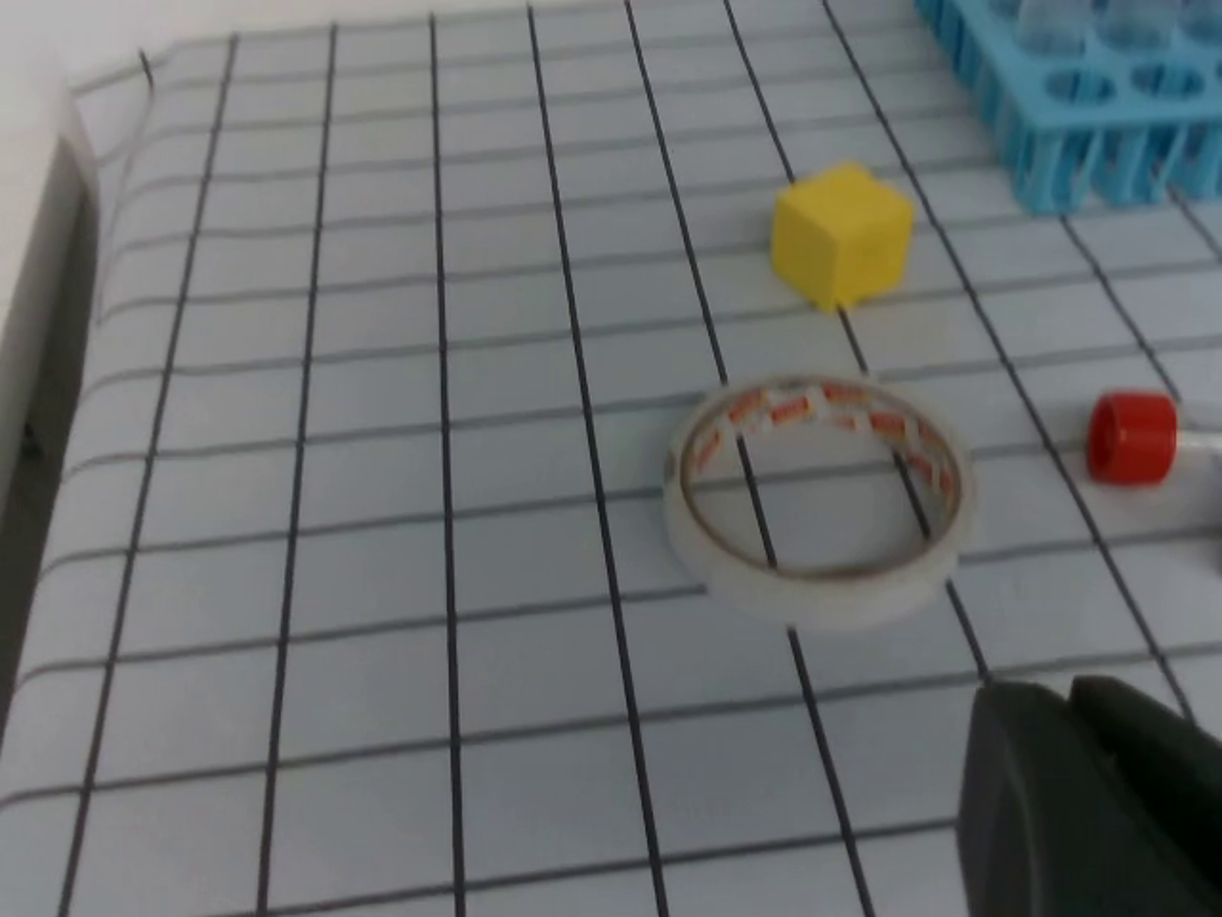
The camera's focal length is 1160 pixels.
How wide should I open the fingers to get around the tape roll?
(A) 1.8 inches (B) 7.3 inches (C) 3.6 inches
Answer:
(C) 3.6 inches
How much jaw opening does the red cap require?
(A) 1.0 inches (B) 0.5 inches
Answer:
(A) 1.0 inches
